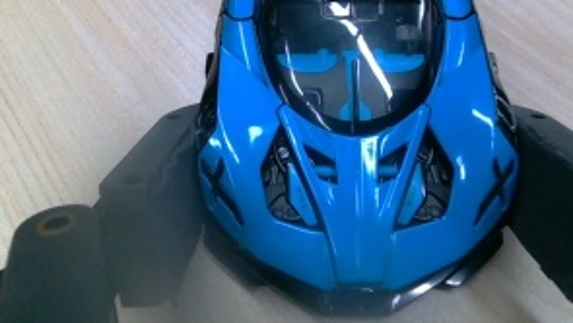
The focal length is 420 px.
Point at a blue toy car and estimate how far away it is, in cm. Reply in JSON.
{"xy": [360, 160], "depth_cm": 8.6}
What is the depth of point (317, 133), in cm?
8.9
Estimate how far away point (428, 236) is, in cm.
8.1
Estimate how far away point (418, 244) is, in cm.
8.1
